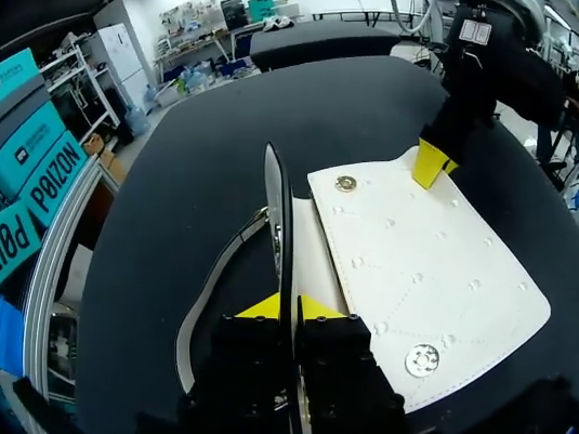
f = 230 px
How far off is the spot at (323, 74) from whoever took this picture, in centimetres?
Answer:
Its depth is about 46.8 centimetres.
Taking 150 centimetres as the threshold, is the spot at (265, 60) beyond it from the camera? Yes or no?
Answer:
no
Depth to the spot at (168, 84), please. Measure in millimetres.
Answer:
I'd say 3149 millimetres.
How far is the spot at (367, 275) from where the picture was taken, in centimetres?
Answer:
I'd say 15.2 centimetres.
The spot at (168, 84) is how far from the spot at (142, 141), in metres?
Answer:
I'd say 1.406 metres.
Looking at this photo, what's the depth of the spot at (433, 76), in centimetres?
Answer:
39.6 centimetres.
